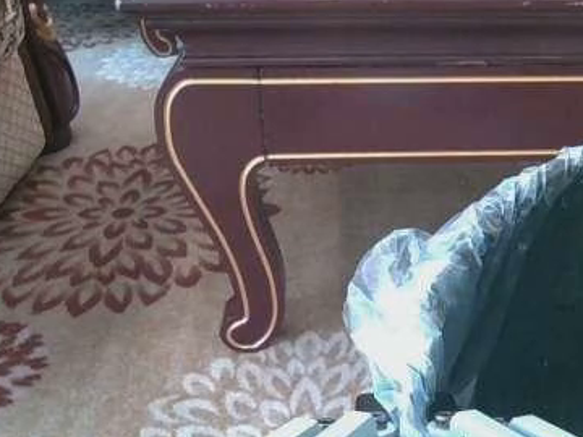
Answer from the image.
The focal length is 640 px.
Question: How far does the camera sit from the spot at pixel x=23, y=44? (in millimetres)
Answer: around 1350 millimetres

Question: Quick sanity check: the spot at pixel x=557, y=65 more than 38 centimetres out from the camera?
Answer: yes

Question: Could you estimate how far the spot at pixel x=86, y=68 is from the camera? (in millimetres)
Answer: around 1962 millimetres

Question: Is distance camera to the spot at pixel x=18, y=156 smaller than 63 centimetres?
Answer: no

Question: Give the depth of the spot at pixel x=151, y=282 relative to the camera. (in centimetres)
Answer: around 110.2 centimetres

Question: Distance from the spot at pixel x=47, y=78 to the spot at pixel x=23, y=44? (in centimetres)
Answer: around 9.8 centimetres

